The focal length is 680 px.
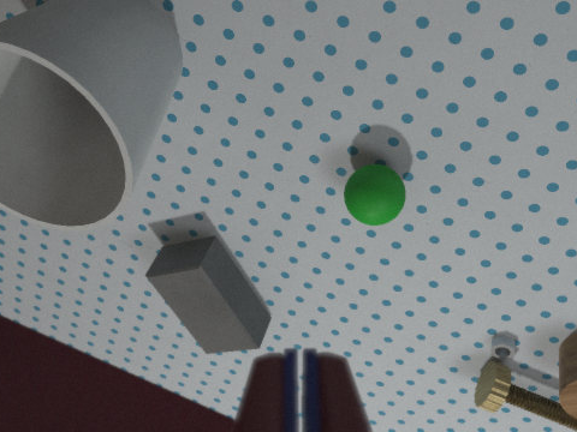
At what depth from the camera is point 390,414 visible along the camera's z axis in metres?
0.474

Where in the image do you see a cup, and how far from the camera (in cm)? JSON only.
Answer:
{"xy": [45, 118], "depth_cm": 32.8}

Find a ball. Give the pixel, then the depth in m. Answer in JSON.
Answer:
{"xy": [374, 195], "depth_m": 0.315}

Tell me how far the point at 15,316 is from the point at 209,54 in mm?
308

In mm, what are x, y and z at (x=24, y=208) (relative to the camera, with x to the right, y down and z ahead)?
(-117, -3, 305)

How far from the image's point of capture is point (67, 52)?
0.252 m

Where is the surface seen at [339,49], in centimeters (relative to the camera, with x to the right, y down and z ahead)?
(2.3, -7.3, 30.1)

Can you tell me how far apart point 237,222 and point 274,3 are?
0.137 metres

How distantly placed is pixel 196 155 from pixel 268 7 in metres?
0.098

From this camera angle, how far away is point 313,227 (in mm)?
377

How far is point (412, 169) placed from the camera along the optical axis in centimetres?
33.3

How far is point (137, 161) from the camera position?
272 millimetres

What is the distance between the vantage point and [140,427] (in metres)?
2.291

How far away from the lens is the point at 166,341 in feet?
1.611

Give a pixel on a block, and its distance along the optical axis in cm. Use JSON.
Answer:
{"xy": [209, 295], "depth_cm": 39.7}

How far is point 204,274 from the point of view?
15.22 inches

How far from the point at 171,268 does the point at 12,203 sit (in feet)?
0.368

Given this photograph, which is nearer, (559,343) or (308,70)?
(308,70)

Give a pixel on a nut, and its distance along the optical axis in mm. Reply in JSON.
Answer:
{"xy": [500, 351], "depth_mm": 395}

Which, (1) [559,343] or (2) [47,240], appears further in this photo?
(2) [47,240]

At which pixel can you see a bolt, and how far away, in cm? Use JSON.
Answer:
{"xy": [501, 389], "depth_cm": 38.6}
